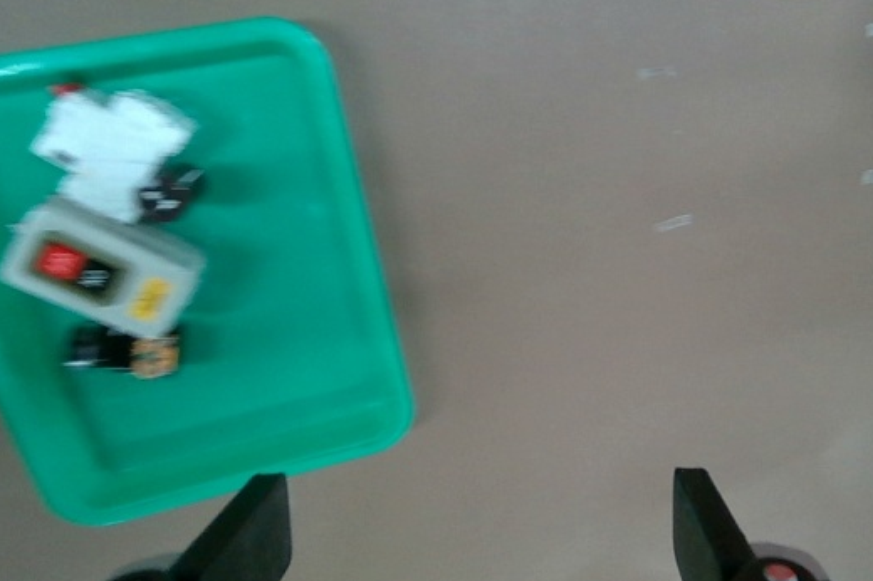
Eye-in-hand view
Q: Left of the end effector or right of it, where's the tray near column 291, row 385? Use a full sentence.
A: Relative to the gripper, the tray near column 291, row 385 is on the left.
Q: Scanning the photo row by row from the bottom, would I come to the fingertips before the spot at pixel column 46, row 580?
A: No.
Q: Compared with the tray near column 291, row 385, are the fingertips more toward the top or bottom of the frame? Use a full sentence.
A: The fingertips are closer to the bottom edge than the tray near column 291, row 385.
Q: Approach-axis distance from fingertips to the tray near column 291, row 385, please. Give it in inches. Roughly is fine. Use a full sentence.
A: Measured along the approach axis, the fingertips are short of the tray near column 291, row 385 by 13 inches.
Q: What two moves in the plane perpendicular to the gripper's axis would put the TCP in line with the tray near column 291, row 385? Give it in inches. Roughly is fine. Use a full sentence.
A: The alignment correction needed for the tray near column 291, row 385 in gripper coordinates is 7 inches left and 3 inches down.
